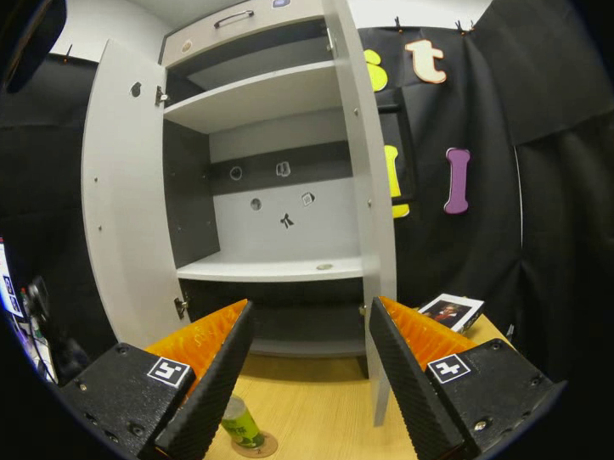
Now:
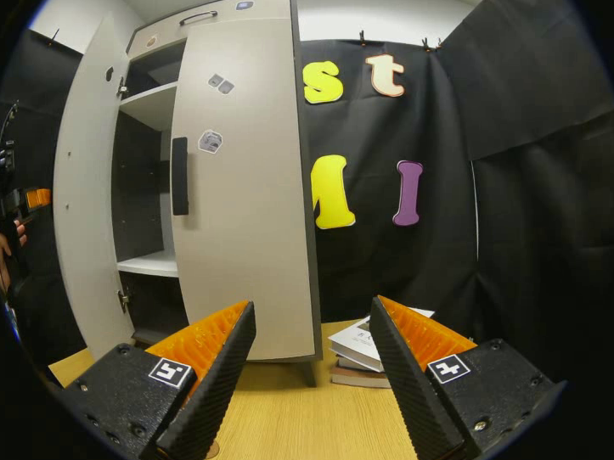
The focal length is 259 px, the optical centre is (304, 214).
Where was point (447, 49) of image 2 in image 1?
[481, 32]
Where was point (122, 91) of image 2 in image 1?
[163, 99]
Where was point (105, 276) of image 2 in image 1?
[159, 283]
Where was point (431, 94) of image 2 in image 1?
[472, 78]
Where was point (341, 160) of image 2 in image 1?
[393, 151]
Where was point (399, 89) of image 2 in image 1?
[441, 75]
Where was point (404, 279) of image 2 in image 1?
[454, 268]
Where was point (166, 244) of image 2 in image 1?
[222, 247]
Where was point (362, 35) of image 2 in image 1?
[397, 21]
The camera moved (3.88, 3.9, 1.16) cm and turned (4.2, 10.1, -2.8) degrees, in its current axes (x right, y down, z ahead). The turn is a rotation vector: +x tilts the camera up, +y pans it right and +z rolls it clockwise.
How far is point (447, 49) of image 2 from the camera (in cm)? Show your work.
Same point in image 1: (481, 32)
Lens distortion: too large to triangulate
Estimated depth ≈ 80.7 cm
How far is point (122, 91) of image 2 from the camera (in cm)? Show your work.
Same point in image 1: (163, 99)
Lens distortion: too large to triangulate
Estimated depth ≈ 46.1 cm
